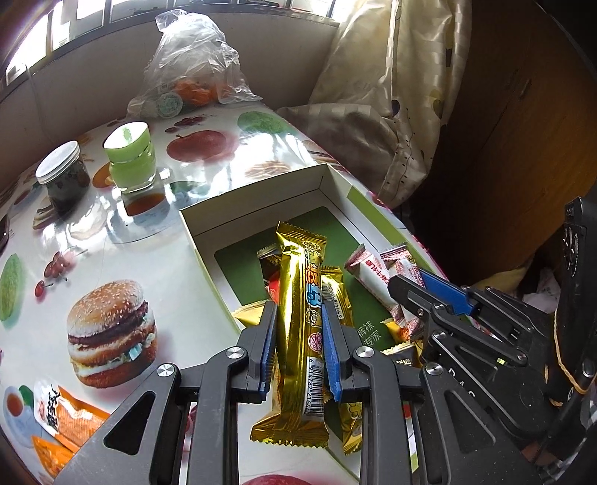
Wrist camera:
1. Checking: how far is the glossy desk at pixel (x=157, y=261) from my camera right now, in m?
Approximately 0.164 metres
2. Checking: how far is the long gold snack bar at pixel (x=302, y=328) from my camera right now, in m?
Approximately 0.103 metres
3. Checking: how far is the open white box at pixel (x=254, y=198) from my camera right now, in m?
Approximately 0.190 metres
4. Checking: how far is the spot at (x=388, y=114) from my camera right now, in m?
Approximately 0.476 metres
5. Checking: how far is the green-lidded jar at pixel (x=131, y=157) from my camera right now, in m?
Approximately 0.167 metres
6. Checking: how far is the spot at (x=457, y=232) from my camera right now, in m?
Approximately 0.722 metres
